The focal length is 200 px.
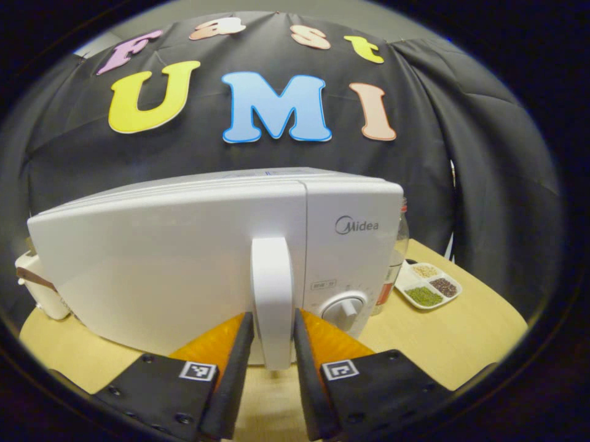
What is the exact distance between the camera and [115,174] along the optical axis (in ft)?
1.395

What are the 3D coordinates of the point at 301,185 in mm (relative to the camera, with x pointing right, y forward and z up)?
(4, 115, 24)

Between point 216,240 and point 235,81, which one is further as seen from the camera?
point 235,81

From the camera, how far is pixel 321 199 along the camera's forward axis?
0.116 meters

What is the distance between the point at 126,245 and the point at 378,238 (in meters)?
0.186

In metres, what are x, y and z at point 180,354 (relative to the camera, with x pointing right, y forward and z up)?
(-0.057, 0.066, -0.081)

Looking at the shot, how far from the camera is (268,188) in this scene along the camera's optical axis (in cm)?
11.1

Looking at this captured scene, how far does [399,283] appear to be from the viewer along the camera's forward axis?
368 mm

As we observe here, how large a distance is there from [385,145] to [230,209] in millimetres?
842

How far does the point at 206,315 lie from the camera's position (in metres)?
0.132

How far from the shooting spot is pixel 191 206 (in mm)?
103

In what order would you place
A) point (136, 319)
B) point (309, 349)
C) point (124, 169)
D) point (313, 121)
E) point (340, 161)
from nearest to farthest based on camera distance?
point (309, 349) → point (136, 319) → point (124, 169) → point (313, 121) → point (340, 161)

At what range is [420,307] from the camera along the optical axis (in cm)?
29.1

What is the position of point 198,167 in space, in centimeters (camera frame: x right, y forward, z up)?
(-30.9, 56.1, 20.3)

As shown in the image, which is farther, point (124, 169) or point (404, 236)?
point (124, 169)

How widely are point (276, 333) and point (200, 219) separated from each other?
0.316ft

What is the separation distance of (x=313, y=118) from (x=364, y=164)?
292 millimetres

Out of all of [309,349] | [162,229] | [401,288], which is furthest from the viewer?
[401,288]

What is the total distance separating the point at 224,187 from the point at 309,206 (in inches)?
2.08

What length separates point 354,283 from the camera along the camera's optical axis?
0.482 ft

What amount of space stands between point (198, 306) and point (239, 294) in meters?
0.039

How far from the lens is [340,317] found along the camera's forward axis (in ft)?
0.486
